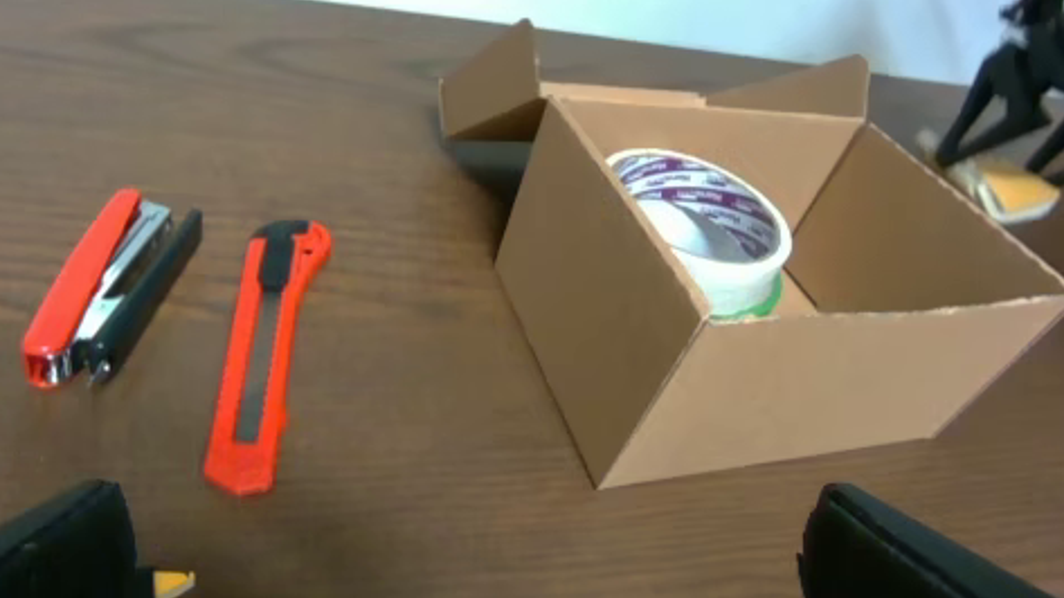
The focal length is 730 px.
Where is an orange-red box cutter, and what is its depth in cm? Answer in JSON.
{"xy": [289, 246], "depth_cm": 34.0}
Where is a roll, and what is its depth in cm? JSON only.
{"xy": [718, 221], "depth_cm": 34.7}
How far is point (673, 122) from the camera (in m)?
0.352
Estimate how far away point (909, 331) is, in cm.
25.9
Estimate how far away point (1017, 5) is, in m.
0.514
